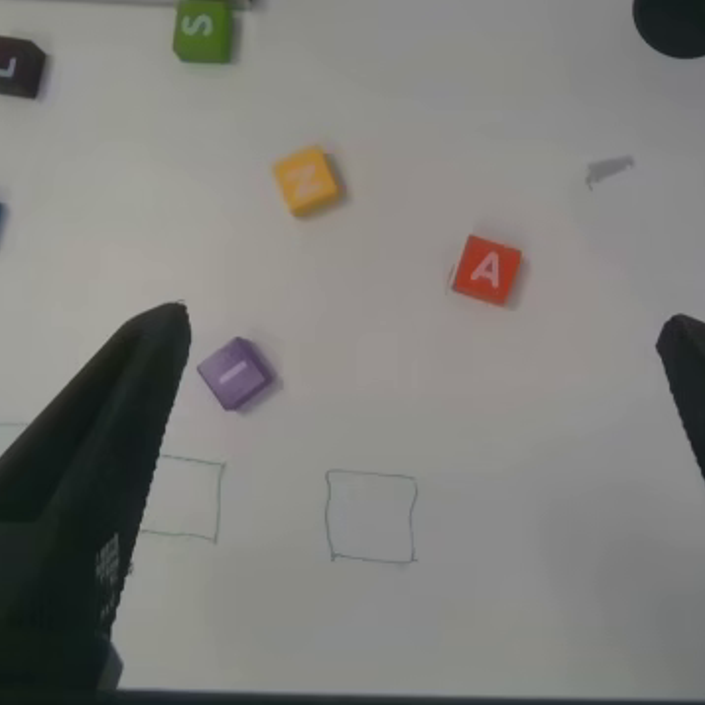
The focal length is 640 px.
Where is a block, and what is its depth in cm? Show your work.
Position in the image: (12, 62)
Endpoints: (6, 93), (17, 40)
Size in the image = sqrt((17 - 6)^2 + (93 - 40)^2) = 54 px
True size ≈ 3.1 cm
Distance = focal length * true size / size in the image = 640 * 3.1 / 54 = 36.7 cm
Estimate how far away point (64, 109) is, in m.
0.387
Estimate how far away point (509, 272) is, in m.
0.343
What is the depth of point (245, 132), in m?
0.376
